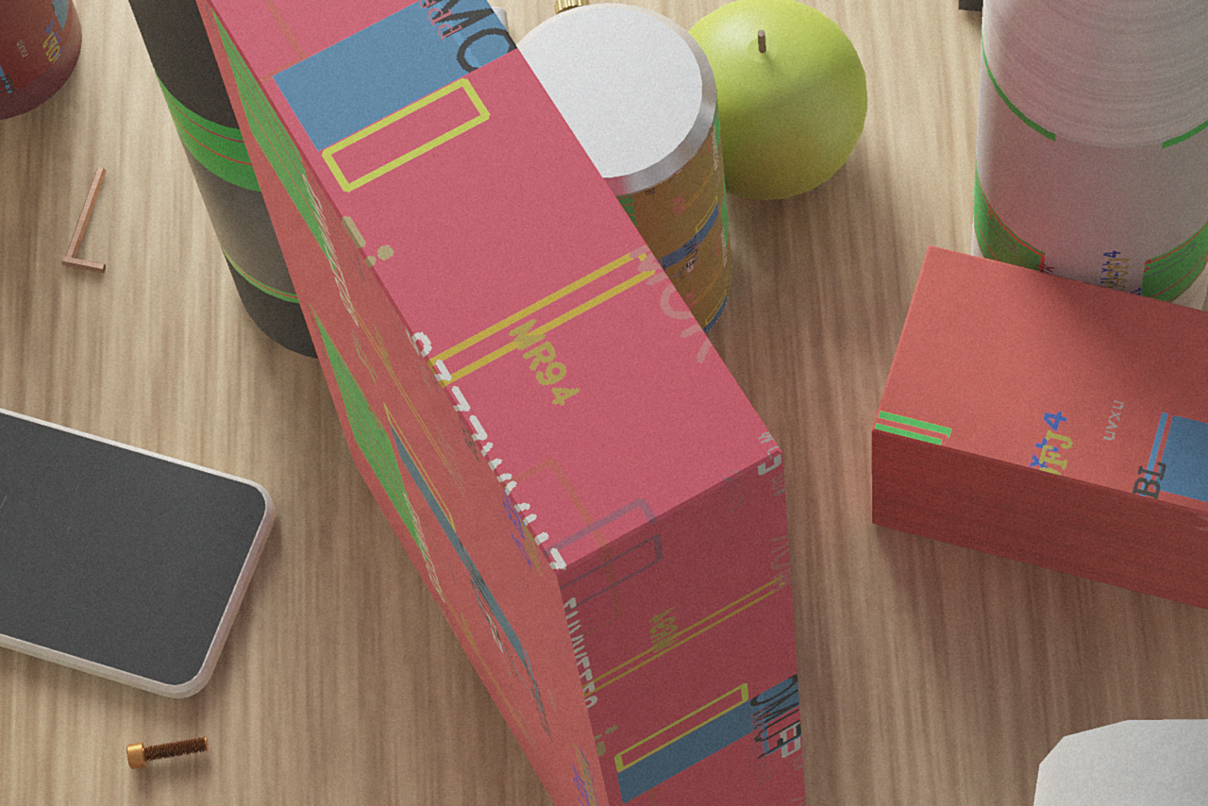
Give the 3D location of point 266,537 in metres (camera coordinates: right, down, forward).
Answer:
(-0.107, 0.043, 1.082)

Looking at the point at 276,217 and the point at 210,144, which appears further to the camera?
the point at 210,144

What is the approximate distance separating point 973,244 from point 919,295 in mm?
61

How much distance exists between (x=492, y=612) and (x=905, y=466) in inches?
6.39

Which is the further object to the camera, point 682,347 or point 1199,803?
point 682,347

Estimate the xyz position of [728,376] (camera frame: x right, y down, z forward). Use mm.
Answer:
(28, -6, 765)

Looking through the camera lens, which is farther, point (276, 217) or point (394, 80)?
point (276, 217)

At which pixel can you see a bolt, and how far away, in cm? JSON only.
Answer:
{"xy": [163, 750], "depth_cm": 105.1}

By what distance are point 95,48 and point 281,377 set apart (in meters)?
0.145

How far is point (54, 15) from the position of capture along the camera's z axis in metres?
1.136

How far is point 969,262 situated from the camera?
1.029 metres

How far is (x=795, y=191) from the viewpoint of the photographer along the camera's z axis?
1097mm

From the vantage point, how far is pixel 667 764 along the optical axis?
2.912ft

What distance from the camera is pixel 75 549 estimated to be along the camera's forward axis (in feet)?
3.542

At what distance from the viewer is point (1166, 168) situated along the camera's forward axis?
3.173ft

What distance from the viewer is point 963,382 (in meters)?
1.012

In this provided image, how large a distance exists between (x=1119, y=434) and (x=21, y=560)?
1.139 feet

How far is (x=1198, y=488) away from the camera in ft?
3.255
